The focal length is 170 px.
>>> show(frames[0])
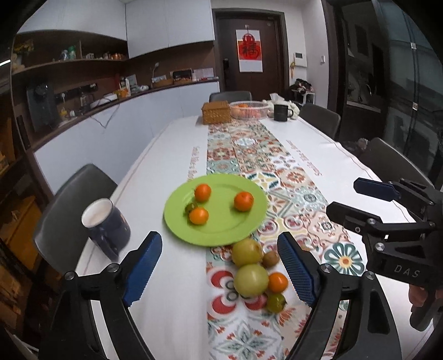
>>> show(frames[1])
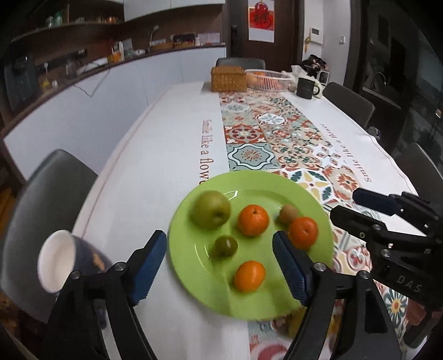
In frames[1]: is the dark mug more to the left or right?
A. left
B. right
B
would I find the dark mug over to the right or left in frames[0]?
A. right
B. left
B
